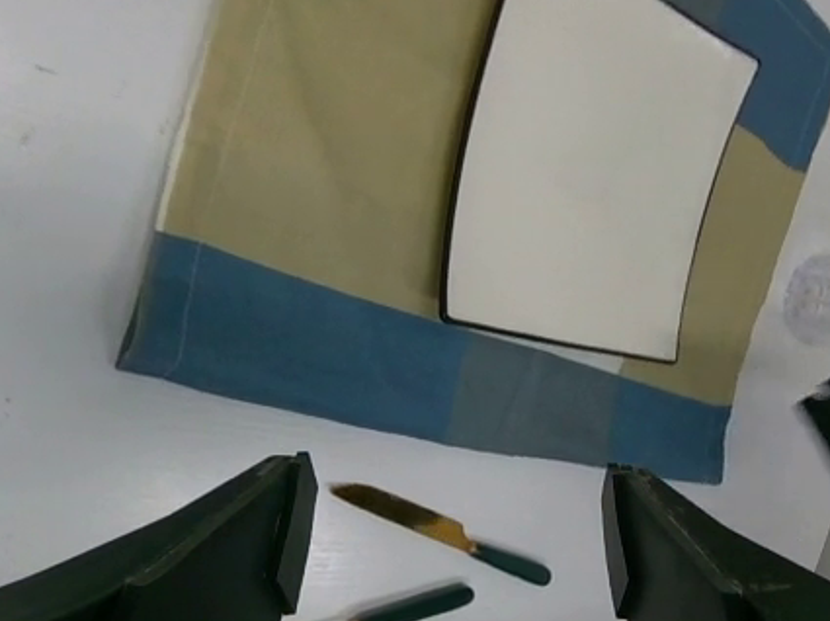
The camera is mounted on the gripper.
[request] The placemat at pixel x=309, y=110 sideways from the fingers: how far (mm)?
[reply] left: 76
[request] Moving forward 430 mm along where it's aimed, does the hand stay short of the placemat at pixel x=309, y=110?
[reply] No
